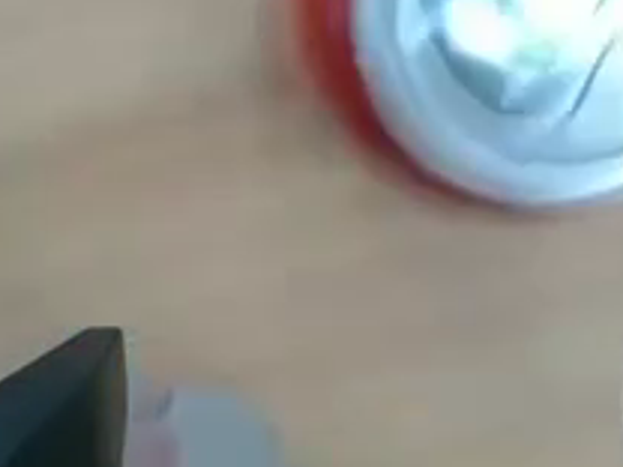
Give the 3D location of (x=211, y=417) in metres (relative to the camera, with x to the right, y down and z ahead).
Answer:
(-0.024, 0.044, 0.236)

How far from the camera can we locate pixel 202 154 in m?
0.243

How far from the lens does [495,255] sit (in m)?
0.258

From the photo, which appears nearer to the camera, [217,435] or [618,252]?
[217,435]

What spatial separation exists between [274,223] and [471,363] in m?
0.067

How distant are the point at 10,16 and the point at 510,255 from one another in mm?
141

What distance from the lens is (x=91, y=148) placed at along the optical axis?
24.0 cm

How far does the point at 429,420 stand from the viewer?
26.7 centimetres

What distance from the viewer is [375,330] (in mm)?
259

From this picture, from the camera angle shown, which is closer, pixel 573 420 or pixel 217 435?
pixel 217 435

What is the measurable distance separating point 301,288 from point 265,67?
58 millimetres

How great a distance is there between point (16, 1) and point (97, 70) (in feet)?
0.082

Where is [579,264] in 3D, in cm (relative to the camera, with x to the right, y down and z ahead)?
(7.1, 0.8, 26.1)

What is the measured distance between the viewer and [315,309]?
10.06 inches

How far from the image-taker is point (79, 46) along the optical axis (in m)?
0.234

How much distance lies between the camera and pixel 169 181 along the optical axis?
0.244 metres

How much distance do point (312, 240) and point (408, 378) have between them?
47mm

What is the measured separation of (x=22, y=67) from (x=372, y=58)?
139 millimetres

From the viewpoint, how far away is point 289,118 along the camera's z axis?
244 millimetres

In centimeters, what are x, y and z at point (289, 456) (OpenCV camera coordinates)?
(-0.6, 6.0, 26.4)

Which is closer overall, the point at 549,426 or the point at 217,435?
the point at 217,435
